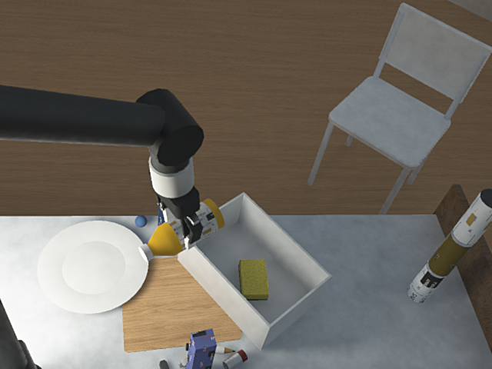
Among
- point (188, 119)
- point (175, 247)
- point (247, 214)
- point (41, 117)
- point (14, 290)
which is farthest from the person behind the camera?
point (247, 214)

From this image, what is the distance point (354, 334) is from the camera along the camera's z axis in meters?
1.294

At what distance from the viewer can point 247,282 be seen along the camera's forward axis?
51.39 inches

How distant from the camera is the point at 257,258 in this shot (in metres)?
1.384

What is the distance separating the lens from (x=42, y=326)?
1.199m

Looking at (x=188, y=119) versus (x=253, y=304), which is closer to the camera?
(x=188, y=119)

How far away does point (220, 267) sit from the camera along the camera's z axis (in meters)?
1.353

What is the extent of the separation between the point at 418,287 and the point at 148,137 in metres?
0.867

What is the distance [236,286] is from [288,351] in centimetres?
19.7

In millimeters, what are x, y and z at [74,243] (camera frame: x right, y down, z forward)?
(-415, 143, 1332)

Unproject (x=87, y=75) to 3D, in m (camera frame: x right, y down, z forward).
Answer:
(-0.869, -0.595, 3.006)

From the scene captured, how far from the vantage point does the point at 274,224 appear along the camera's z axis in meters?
1.315

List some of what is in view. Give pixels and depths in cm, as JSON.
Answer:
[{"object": "bottle", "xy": [173, 234], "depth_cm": 98.3}, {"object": "plate", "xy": [91, 267], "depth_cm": 130.1}]

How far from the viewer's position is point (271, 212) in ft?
8.491

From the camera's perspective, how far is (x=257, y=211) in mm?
1348

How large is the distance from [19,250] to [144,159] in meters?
1.404

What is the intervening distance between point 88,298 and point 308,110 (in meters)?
2.088

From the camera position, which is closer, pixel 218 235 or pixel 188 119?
pixel 188 119
